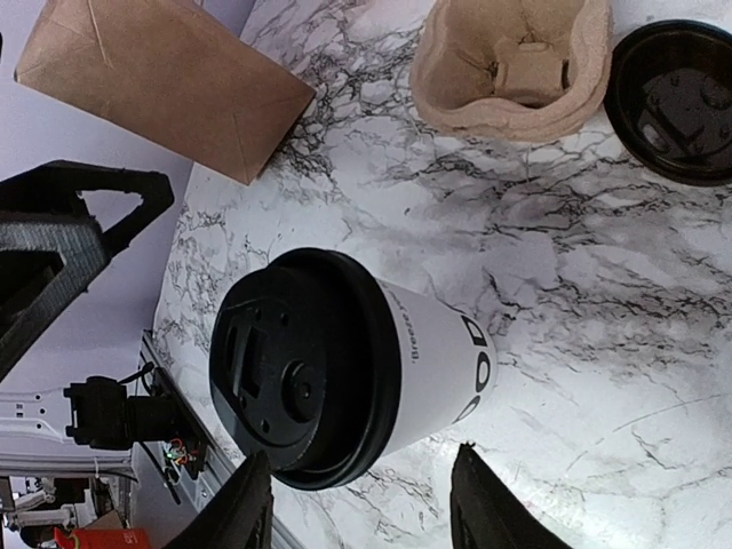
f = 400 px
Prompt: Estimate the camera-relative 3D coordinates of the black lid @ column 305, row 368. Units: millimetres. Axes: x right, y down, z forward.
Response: (-15, 29, 115)

